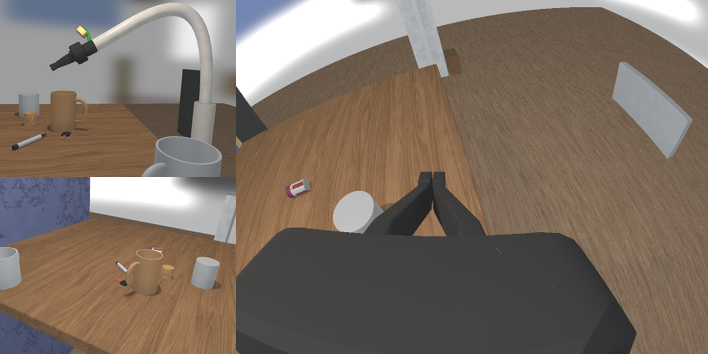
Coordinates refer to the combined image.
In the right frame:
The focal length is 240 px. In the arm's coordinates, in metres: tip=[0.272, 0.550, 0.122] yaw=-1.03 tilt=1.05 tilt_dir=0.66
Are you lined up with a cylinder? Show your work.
Cylinder: pixel (356, 213)
Going straight down, the gripper lands at: (463, 252)
Gap right in the picture: about -0.120 m
Gap up in the picture: about 0.031 m
Picture right, in the arm's axes = (cos(yaw), sin(yaw)) = (cos(-1.03), sin(-1.03)) = (0.515, -0.857)
Picture up, in the arm's axes = (-sin(yaw), cos(yaw)) = (0.857, 0.515)
Move = gap right * picture right + gap up * picture up = -0.120 * (0.515, -0.857) + 0.031 * (0.857, 0.515) = (-0.035, 0.119) m
Target = tip + move = (0.272, 0.550) + (-0.035, 0.119) = (0.237, 0.669) m
Length of the move = sqrt((-0.035)^2 + 0.119^2) = 0.124 m
Lined up (within 0.02 m)? 0.124 >= 0.02, so no
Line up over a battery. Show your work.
Battery: pixel (298, 189)
Going straight down, the gripper lands at: (463, 252)
Gap right in the picture: about -0.313 m
Gap up in the picture: about 0.125 m
Picture right, in the arm's axes = (cos(yaw), sin(yaw)) = (cos(-1.03), sin(-1.03)) = (0.515, -0.857)
Picture up, in the arm's axes = (-sin(yaw), cos(yaw)) = (0.857, 0.515)
Move = gap right * picture right + gap up * picture up = -0.313 * (0.515, -0.857) + 0.125 * (0.857, 0.515) = (-0.054, 0.333) m
Target = tip + move = (0.272, 0.550) + (-0.054, 0.333) = (0.218, 0.883) m
Length of the move = sqrt((-0.054)^2 + 0.333^2) = 0.337 m
Lined up before the move (within 0.02 m)? 0.337 >= 0.02, so no
